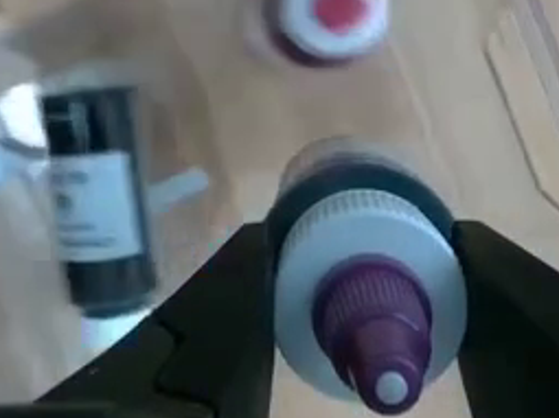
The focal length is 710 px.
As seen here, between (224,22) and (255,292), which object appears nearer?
(255,292)

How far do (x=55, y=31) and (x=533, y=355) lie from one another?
0.242m

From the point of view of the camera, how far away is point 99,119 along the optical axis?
0.804 ft

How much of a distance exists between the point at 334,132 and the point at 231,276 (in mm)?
213

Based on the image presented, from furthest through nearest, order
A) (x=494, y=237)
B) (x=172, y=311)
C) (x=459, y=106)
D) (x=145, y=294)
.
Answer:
(x=459, y=106)
(x=145, y=294)
(x=494, y=237)
(x=172, y=311)

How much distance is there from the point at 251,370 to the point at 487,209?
24.8 cm

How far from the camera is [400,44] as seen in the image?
0.950 feet

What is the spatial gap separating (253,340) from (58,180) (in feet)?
0.615

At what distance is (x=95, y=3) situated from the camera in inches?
10.73

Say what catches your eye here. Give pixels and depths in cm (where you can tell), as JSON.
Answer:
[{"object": "dark-labelled bottle", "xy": [97, 226], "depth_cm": 25.1}, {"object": "purple nozzle", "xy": [360, 298], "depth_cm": 8.8}, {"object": "red-capped bottle", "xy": [329, 3], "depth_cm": 18.5}, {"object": "clear plastic bin", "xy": [544, 82]}]

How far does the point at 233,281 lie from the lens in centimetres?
8.5

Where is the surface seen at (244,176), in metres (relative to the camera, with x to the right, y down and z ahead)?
(-0.014, -0.014, 0.292)

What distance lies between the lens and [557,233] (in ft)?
1.031

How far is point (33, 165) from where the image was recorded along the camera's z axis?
0.278 m

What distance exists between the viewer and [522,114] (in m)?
0.302

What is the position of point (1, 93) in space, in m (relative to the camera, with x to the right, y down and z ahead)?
(-0.107, -0.045, 0.275)

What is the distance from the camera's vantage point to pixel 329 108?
291 mm

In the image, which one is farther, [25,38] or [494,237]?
[25,38]
